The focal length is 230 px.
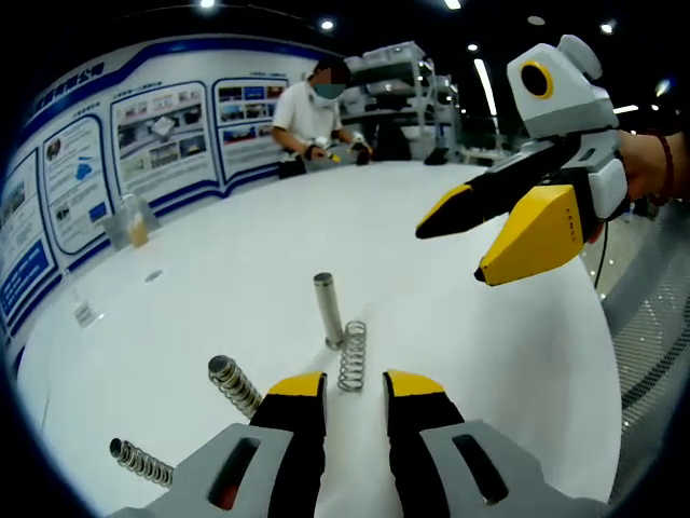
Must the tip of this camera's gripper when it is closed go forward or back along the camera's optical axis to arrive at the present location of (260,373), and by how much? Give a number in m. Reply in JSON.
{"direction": "forward", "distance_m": 0.025}

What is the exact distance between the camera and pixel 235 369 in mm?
86

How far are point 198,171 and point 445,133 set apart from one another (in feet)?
11.61

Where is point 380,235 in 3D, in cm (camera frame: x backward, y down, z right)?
(-33.0, -4.2, 4.3)

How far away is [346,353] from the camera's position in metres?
0.15

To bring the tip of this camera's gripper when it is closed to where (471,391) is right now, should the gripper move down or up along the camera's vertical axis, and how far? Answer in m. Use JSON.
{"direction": "down", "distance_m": 0.020}

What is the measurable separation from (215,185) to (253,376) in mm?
2223

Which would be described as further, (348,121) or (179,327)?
(348,121)

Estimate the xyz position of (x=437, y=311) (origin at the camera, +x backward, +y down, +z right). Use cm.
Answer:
(-18.0, 4.0, 7.3)

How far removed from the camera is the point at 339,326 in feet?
0.51

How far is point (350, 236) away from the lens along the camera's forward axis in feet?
1.11

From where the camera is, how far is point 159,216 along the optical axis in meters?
1.43

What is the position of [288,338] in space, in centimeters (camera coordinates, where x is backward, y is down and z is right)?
(-17.2, 5.9, -4.9)

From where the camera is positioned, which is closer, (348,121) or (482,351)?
(482,351)

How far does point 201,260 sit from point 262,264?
0.14m

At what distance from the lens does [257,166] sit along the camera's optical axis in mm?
2114

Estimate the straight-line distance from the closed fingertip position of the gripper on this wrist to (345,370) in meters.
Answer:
0.03

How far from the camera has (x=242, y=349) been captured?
162 millimetres

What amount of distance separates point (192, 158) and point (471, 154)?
199.49 inches

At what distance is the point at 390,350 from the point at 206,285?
0.791ft

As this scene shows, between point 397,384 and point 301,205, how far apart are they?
52.0 cm

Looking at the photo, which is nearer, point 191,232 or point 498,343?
point 498,343

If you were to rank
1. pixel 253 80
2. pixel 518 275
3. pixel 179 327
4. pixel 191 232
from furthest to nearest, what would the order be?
1. pixel 253 80
2. pixel 191 232
3. pixel 179 327
4. pixel 518 275

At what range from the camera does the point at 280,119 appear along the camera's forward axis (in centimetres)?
110.9

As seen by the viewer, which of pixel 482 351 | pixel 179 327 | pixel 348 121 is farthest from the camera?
pixel 348 121

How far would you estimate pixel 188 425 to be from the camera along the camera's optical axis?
9.5 cm

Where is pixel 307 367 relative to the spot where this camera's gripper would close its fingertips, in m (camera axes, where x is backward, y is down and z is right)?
(-0.030, 0.013, -0.033)
